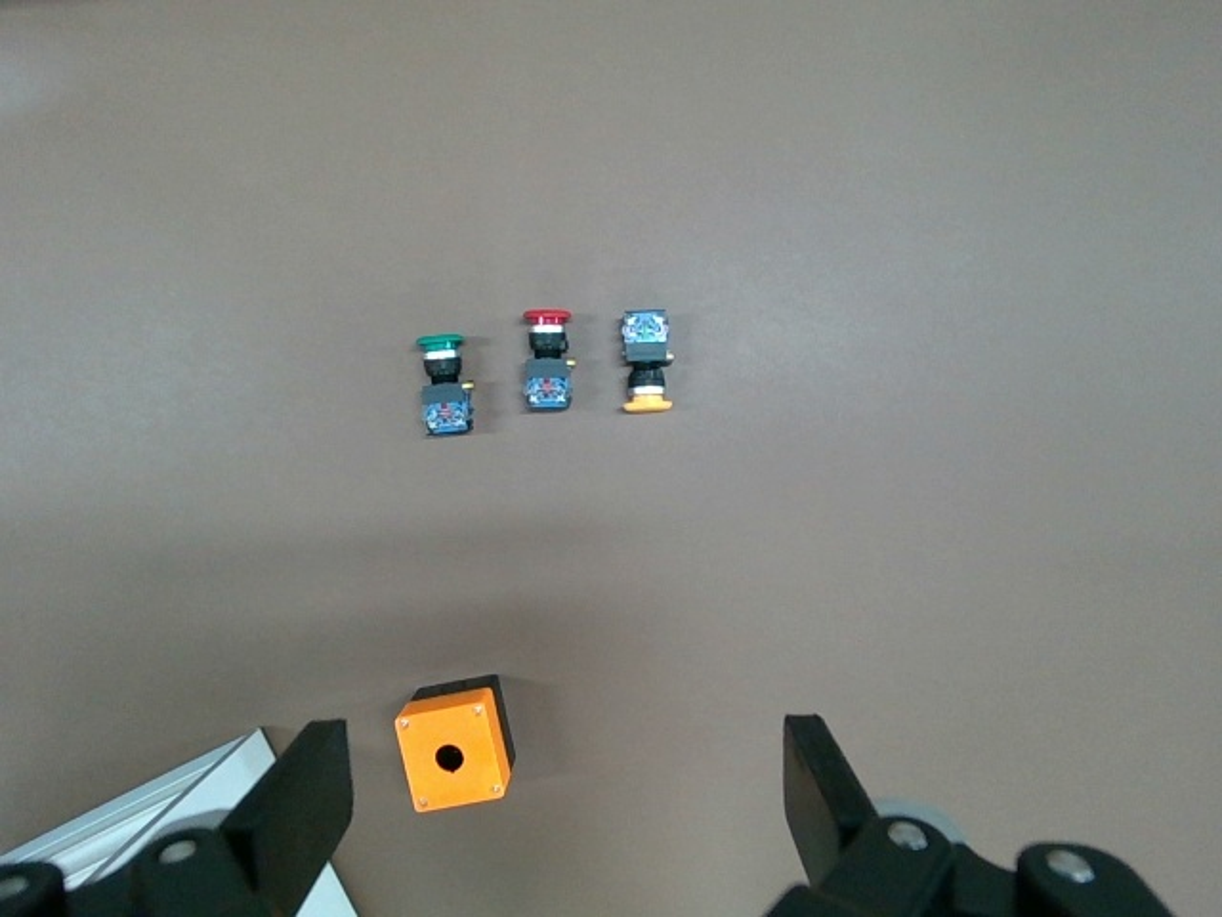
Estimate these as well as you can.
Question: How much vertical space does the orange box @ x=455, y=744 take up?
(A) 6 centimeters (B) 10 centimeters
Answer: A

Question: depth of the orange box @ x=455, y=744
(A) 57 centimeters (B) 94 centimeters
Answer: A

